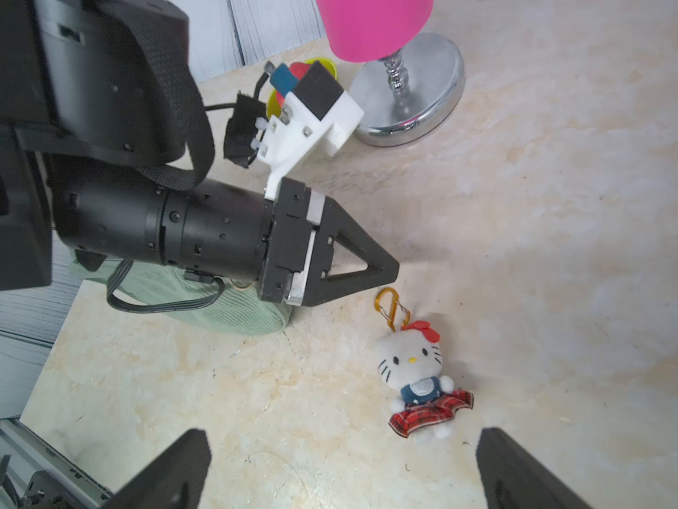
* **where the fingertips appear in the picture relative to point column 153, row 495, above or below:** above
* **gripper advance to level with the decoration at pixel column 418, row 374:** 9.7 cm
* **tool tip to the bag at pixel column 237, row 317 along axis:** 17.7 cm
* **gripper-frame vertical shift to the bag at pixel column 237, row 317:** 8.5 cm down
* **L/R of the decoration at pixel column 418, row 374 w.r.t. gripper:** right
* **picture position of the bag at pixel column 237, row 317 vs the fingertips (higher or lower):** higher
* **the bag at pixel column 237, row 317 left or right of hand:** left
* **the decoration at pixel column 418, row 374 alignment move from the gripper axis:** 5.5 cm to the right, 7.5 cm down
